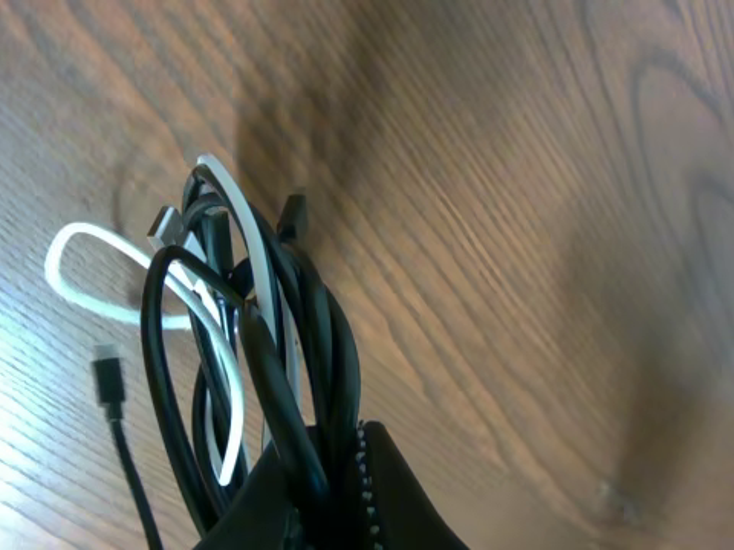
Between the spot at column 106, row 352 and the spot at column 670, row 407, the more distant from the lens is the spot at column 670, row 407.
Between the spot at column 2, row 303 and the spot at column 139, row 529, the more distant from the lens is the spot at column 139, row 529.
Between the spot at column 245, row 176 and the spot at column 535, row 329, the more distant from the lens is the spot at column 535, row 329.
The spot at column 136, row 335 sits 9 in from the camera.
The distance from the spot at column 245, row 176 to the spot at column 2, row 303 is 5 in.
